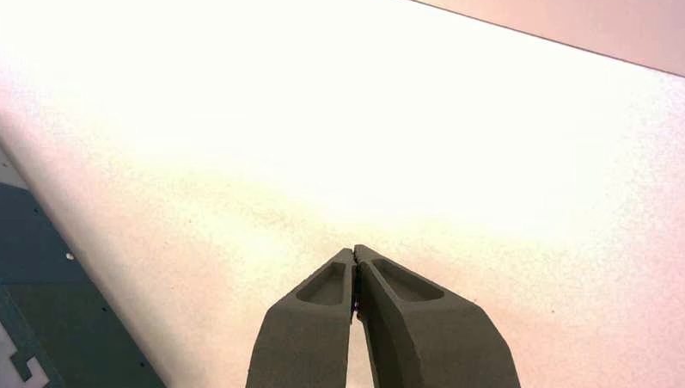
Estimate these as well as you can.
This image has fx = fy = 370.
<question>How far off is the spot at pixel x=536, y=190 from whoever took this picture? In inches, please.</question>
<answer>11.4 inches</answer>
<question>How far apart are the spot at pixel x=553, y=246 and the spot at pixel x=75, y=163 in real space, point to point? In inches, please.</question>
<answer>15.6 inches</answer>
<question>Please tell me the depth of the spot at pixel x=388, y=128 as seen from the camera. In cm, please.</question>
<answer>30.7 centimetres</answer>
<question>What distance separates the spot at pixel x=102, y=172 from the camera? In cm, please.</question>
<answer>30.4 centimetres</answer>
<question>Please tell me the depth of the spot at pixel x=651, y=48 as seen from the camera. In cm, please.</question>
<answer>31.2 centimetres</answer>
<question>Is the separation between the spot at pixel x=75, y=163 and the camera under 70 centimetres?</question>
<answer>Yes</answer>
